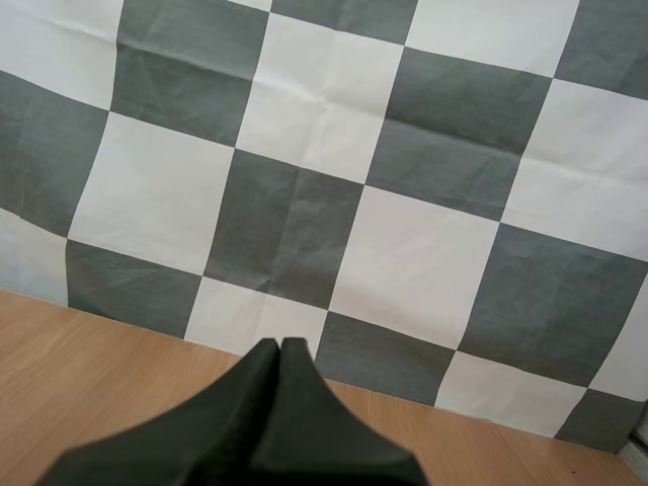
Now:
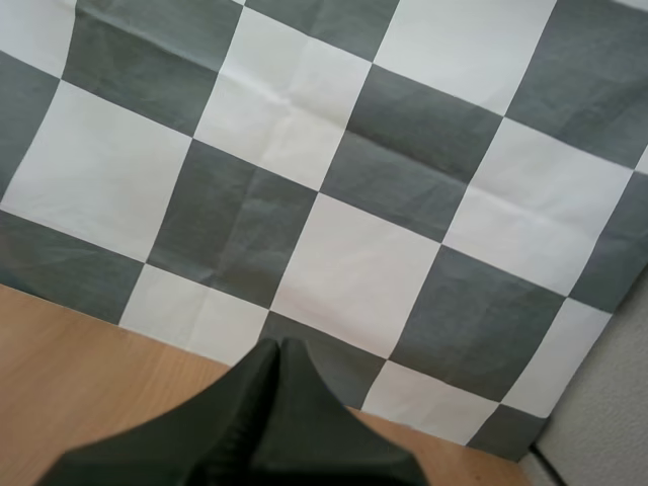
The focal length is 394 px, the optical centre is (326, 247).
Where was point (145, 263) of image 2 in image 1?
[202, 276]
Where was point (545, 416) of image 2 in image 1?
[643, 399]
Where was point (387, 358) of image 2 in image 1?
[456, 349]
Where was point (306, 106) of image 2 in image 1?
[342, 101]
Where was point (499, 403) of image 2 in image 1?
[587, 388]
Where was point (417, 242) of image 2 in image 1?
[473, 223]
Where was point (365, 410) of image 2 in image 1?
[438, 406]
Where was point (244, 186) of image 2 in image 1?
[290, 189]
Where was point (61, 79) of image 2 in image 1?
[109, 111]
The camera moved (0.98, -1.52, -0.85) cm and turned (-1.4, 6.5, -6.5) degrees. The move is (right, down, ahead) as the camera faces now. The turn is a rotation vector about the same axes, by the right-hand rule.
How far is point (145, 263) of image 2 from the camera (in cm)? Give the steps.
In image 1: (202, 276)
Lens distortion: small
With the camera's turn undone = (202, 276) rotated by (1.4, -6.5, 6.5) degrees = (149, 250)
Disparity in y = 250 − 263 = -13 px
Pixels from centre = 250 − 247 = 3 px
Depth = (focal length × move down − pixels from centre × move ahead) / disparity = (394 × (-1.52) − 3 × (-0.85)) / (-13) = (-598.88 − (-2.55)) / (-13) = -596.33 / (-13) = 45.9 cm
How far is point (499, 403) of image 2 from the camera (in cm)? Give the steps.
In image 1: (587, 388)
Lens distortion: small
With the camera's turn undone = (587, 388) rotated by (1.4, -6.5, 6.5) degrees = (510, 393)
Disparity in x = 510 − 499 = 11 px
Pixels from centre = 510 − 326 = 184 px
Depth = (focal length × move right − pixels from centre × move ahead) / disparity = (394 × 0.98 − 184 × (-0.85)) / 11 = (386.12 − (-156.4)) / 11 = 542.52 / 11 = 49.3 cm
